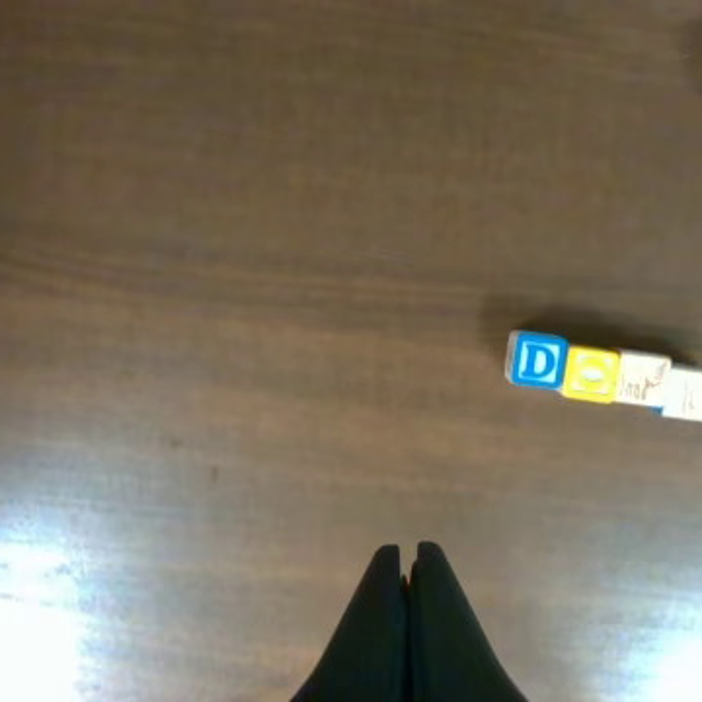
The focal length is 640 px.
Q1. Depth to the blue-faced block at (x=537, y=350), please. Measure in inches.
A1. 15 inches.

Q2. In this image, is the blue-faced block at (x=537, y=350) narrower than 0.64 inches?
A2. No.

Q3. How far back from the lens is the yellow-faced block at (x=593, y=367) (inches)?
A3. 15 inches.

